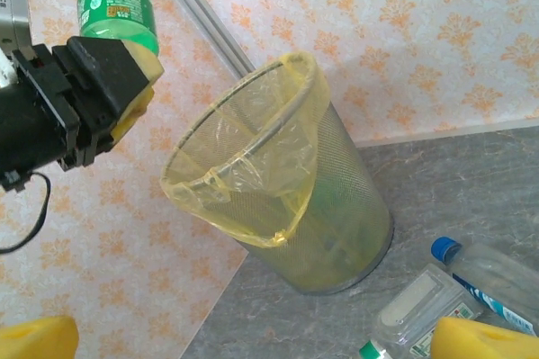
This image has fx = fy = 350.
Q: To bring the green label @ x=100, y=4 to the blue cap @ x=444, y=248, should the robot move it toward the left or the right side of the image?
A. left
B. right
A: B
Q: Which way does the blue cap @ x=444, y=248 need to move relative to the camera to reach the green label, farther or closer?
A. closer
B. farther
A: A
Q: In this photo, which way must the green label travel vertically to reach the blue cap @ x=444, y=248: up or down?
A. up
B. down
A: B
